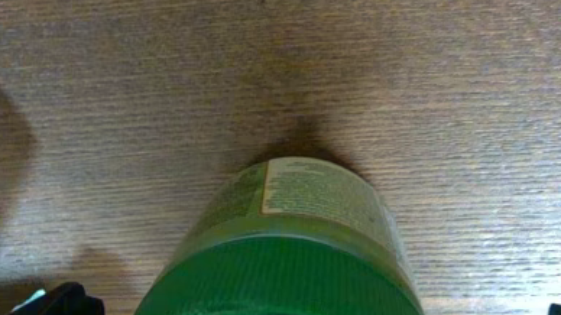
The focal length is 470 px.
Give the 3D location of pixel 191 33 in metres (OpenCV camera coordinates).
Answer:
(-0.028, -0.039, 0.146)

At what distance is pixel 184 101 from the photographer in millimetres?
152

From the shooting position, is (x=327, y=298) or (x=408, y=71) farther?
(x=408, y=71)

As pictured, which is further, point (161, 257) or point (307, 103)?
point (161, 257)

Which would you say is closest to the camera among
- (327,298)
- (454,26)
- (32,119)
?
(327,298)

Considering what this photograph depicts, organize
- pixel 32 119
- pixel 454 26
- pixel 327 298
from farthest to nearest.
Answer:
1. pixel 32 119
2. pixel 454 26
3. pixel 327 298

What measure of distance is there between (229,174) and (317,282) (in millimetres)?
84

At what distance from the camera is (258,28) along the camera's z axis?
144 millimetres

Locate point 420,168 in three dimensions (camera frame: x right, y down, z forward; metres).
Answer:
(0.045, 0.003, 0.150)

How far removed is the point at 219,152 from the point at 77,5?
0.210ft

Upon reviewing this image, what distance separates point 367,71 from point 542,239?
8.1 centimetres

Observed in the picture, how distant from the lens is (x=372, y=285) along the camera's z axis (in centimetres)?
8.5

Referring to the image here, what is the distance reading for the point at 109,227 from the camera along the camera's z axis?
168 millimetres

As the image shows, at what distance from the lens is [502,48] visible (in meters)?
0.137

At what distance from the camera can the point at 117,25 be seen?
0.485 ft

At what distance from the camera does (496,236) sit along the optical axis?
0.504ft

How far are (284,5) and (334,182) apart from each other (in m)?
0.056

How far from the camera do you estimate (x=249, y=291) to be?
74 millimetres

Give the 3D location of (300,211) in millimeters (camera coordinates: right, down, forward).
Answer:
(4, 12, 104)

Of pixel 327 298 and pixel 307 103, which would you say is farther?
pixel 307 103

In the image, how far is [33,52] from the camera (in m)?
0.153

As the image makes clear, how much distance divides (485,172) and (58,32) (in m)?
0.144

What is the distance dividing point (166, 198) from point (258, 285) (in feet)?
0.307
